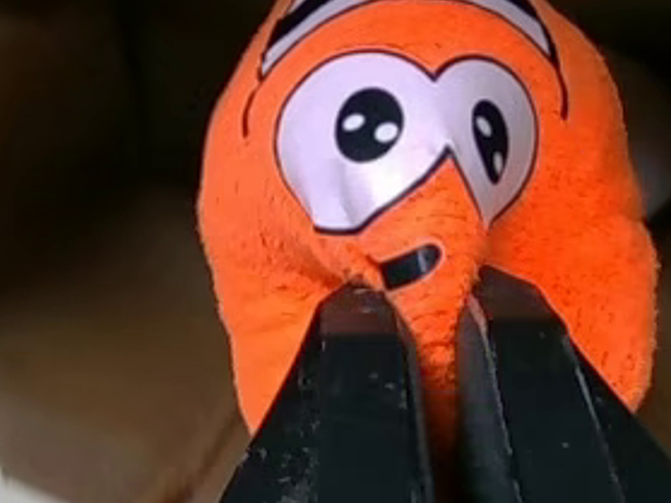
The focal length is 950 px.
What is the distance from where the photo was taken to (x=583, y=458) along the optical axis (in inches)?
2.69

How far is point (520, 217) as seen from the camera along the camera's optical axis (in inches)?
4.48

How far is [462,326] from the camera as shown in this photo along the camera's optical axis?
0.090m

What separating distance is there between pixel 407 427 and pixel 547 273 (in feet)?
0.158

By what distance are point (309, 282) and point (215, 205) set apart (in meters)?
0.022

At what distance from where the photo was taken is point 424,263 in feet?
0.314

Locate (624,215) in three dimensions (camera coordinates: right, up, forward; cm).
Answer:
(3.8, 0.5, 12.4)

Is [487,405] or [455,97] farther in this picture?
[455,97]

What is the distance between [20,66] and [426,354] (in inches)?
5.12

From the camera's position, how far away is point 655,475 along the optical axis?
0.069 metres

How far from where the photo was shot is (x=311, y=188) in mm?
104

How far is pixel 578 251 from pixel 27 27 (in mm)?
126

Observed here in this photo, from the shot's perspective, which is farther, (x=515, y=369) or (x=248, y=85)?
(x=248, y=85)

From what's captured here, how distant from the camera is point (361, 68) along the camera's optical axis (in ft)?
0.355

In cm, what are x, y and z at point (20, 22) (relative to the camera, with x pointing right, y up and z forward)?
(-6.4, 4.6, 18.9)

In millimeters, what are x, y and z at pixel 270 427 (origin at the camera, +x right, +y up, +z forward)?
(-5, -14, 74)

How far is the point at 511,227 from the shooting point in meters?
0.113

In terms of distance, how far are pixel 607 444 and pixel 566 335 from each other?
1.4 centimetres

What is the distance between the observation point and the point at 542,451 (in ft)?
0.225

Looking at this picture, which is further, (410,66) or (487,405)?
(410,66)

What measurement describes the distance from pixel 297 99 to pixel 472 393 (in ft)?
0.152
